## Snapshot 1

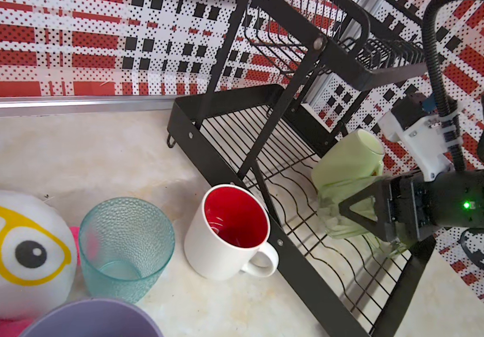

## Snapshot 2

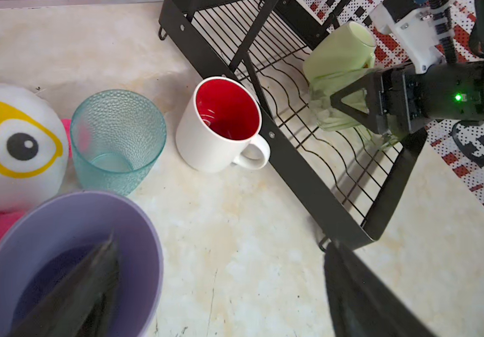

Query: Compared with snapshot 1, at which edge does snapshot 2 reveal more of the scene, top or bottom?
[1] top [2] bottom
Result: [2]
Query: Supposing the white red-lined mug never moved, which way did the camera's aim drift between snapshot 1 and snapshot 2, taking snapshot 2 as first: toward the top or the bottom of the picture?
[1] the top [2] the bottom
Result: [1]
